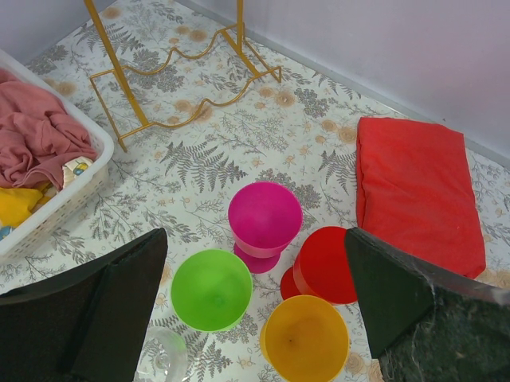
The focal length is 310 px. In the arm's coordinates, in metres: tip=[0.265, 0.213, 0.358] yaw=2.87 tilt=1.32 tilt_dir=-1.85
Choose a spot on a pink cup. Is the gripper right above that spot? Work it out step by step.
Pink cup: pixel (264, 210)
Spot straight below the gripper: (250, 293)
Gap right in the picture ≈ 0.018 m
Gap up in the picture ≈ 0.113 m
Picture right, in the arm's axes = (cos(yaw), sin(yaw)) = (cos(2.87), sin(2.87)) = (-0.963, 0.268)
Picture up, in the arm's axes = (-sin(yaw), cos(yaw)) = (-0.268, -0.963)
Move = gap right * picture right + gap up * picture up = 0.018 * (-0.963, 0.268) + 0.113 * (-0.268, -0.963) = (-0.048, -0.104) m
Target = tip + move = (0.265, 0.213) + (-0.048, -0.104) = (0.217, 0.109) m
Distance to move = sqrt((-0.048)^2 + (-0.104)^2) = 0.115 m
Lined up (within 0.02 m)? 0.115 >= 0.02, so no
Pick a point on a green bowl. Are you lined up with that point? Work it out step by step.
Green bowl: pixel (211, 290)
Spot straight below the gripper: (250, 293)
Gap right in the picture ≈ -0.046 m
Gap up in the picture ≈ 0.011 m
Picture right, in the arm's axes = (cos(yaw), sin(yaw)) = (cos(2.87), sin(2.87)) = (-0.963, 0.268)
Picture up, in the arm's axes = (-sin(yaw), cos(yaw)) = (-0.268, -0.963)
Move = gap right * picture right + gap up * picture up = -0.046 * (-0.963, 0.268) + 0.011 * (-0.268, -0.963) = (0.041, -0.023) m
Target = tip + move = (0.265, 0.213) + (0.041, -0.023) = (0.306, 0.190) m
Distance to move = sqrt(0.041^2 + (-0.023)^2) = 0.047 m
Lined up (within 0.02 m)? 0.047 >= 0.02, so no
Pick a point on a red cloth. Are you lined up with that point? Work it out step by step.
Red cloth: pixel (415, 203)
Spot straight below the gripper: (250, 293)
Gap right in the picture ≈ 0.273 m
Gap up in the picture ≈ 0.163 m
Picture right, in the arm's axes = (cos(yaw), sin(yaw)) = (cos(2.87), sin(2.87)) = (-0.963, 0.268)
Picture up, in the arm's axes = (-sin(yaw), cos(yaw)) = (-0.268, -0.963)
Move = gap right * picture right + gap up * picture up = 0.273 * (-0.963, 0.268) + 0.163 * (-0.268, -0.963) = (-0.307, -0.084) m
Target = tip + move = (0.265, 0.213) + (-0.307, -0.084) = (-0.042, 0.129) m
Distance to move = sqrt((-0.307)^2 + (-0.084)^2) = 0.318 m
Lined up (within 0.02 m)? 0.318 >= 0.02, so no
